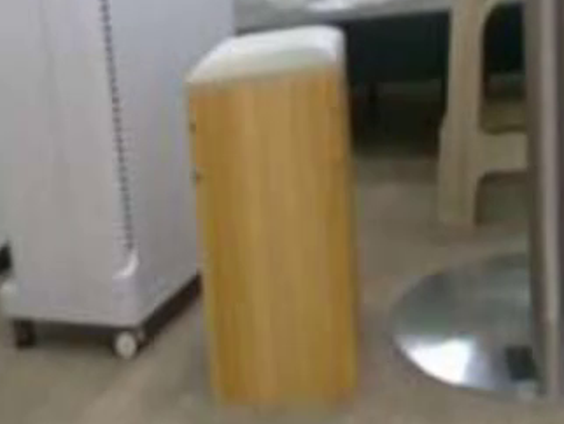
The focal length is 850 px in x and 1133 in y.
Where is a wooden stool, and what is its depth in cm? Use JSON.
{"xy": [268, 95], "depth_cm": 122.3}
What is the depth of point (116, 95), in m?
1.448
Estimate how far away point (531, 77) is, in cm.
129.5
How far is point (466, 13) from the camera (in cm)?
182.2
